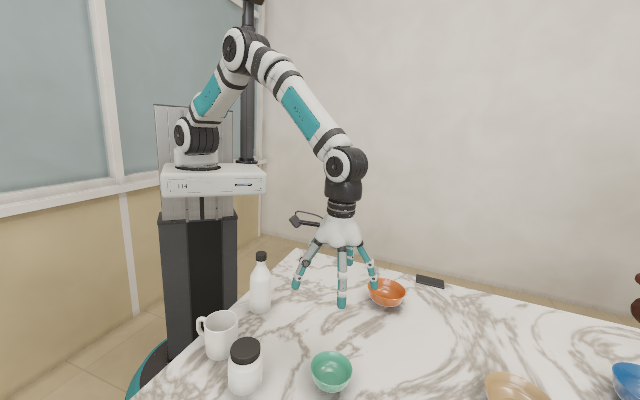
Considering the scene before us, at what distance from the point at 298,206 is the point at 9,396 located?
2.30 metres

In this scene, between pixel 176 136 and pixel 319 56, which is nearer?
pixel 176 136

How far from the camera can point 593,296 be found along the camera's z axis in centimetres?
231.1

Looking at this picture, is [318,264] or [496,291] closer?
[318,264]

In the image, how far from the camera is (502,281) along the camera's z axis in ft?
8.29

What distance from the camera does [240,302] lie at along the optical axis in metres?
0.84

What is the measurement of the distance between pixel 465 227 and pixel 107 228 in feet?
8.84

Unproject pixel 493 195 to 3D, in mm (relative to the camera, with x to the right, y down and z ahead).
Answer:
(1487, -39, 2394)

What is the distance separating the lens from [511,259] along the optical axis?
245.9 centimetres

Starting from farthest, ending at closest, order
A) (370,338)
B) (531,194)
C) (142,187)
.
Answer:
(531,194) > (142,187) > (370,338)

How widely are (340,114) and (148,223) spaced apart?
6.066 ft

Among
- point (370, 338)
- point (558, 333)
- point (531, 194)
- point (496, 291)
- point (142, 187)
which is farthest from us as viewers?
point (496, 291)

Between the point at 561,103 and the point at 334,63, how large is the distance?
6.015 feet

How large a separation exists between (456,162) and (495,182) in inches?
13.91

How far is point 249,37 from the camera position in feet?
2.13

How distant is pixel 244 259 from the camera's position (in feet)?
8.79

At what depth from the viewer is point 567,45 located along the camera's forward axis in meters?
2.01

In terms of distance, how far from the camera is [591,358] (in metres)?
0.73

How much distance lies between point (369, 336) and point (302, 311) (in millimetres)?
203

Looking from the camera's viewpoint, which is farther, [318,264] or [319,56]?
[319,56]

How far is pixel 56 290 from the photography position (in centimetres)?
139.3

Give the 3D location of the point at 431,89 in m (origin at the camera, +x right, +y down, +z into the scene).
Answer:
(0.947, -0.938, 2.371)

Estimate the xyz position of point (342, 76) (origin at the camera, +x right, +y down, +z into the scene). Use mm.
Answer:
(209, -1148, 2596)
